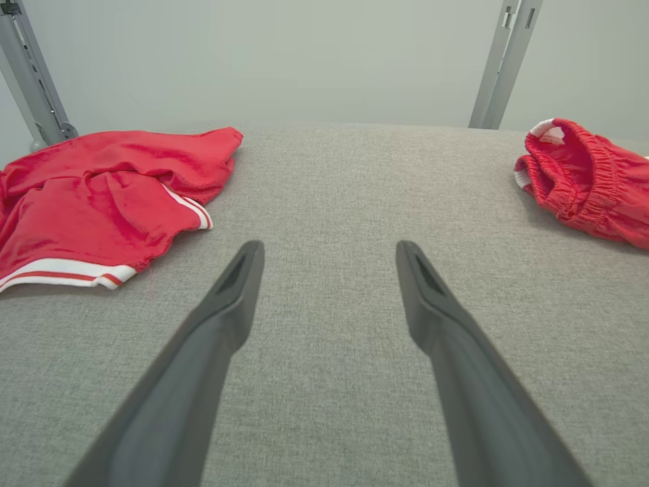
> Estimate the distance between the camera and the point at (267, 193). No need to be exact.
31 cm
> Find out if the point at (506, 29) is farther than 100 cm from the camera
nope
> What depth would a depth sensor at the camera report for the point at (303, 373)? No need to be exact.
19 cm
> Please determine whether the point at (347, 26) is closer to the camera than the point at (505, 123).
yep
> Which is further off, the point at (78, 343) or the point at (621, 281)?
the point at (621, 281)
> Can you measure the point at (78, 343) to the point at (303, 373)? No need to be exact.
14 cm
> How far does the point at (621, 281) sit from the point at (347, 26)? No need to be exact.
64 cm
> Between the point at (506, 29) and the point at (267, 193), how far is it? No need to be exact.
66 cm
